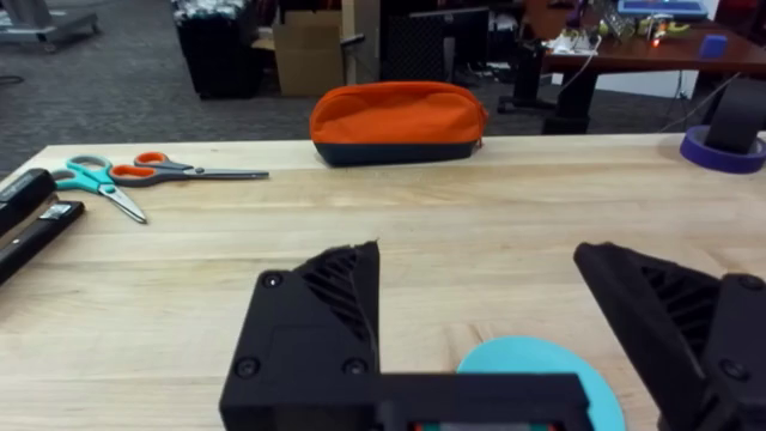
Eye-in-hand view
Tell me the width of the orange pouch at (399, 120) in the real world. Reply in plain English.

Around 4 inches, I'd say.

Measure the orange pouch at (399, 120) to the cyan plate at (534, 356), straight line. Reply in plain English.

Roughly 14 inches in a straight line.

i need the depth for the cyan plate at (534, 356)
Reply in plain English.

It's roughly 13 inches from the lens.

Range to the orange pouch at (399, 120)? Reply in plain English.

23 inches or so.

